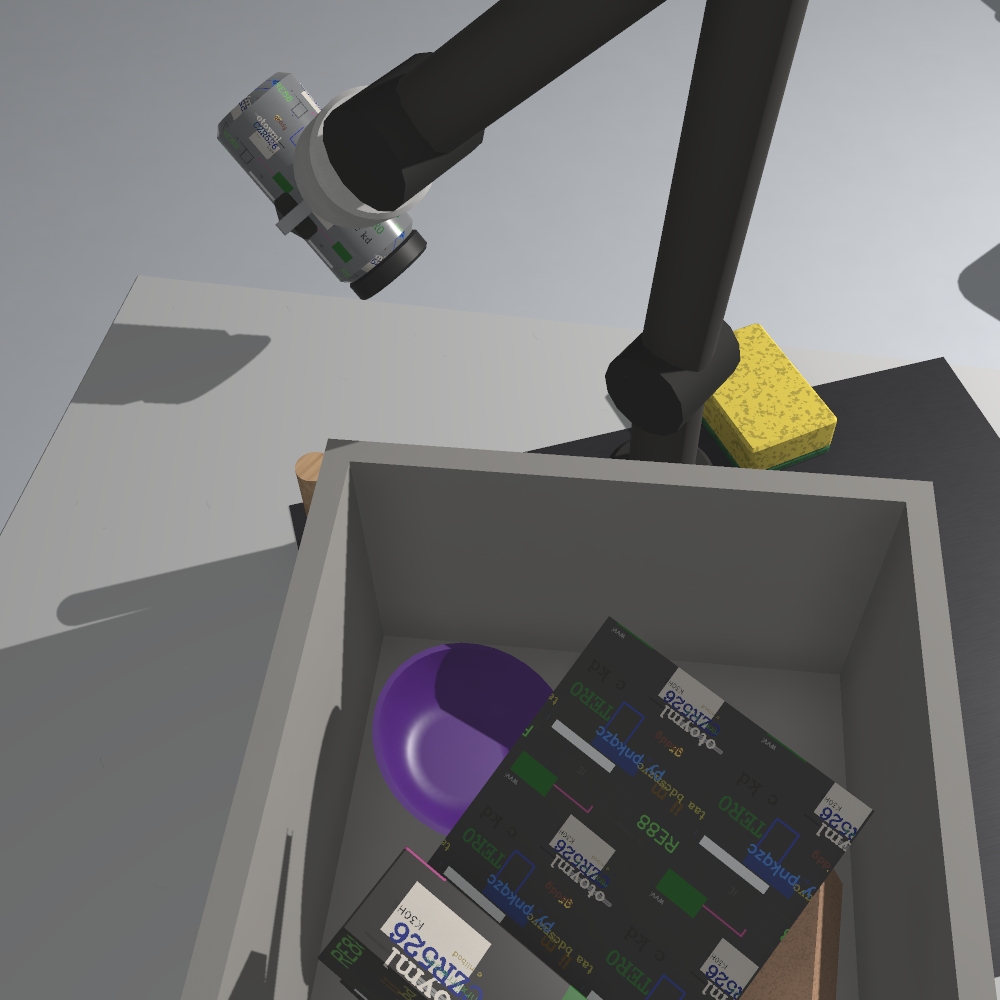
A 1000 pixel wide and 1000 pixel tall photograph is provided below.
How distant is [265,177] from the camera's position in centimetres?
79.9

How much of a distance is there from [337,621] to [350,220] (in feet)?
0.753

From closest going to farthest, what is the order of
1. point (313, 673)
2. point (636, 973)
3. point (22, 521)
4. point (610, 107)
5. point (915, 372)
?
point (636, 973) < point (313, 673) < point (22, 521) < point (915, 372) < point (610, 107)

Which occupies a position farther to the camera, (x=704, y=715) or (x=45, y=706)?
(x=45, y=706)

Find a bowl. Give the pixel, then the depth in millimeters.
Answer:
[451, 726], 631 millimeters

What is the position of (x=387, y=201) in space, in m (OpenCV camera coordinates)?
(-0.054, -0.143, 0.589)

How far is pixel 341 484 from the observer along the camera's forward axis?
0.607 meters

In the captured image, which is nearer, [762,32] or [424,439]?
[762,32]

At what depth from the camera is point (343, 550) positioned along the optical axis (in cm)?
61.8

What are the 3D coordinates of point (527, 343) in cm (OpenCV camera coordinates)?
(2.0, -11.5, 90.1)

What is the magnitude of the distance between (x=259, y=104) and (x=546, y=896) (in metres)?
0.523

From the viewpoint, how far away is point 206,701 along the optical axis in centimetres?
72.8

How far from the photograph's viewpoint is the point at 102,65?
2.318m

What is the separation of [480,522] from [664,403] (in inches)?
4.97

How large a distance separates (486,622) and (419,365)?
24.4 cm

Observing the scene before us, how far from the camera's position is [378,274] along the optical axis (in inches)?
32.25

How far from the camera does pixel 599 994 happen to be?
1.604ft

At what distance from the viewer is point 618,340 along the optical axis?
2.955ft
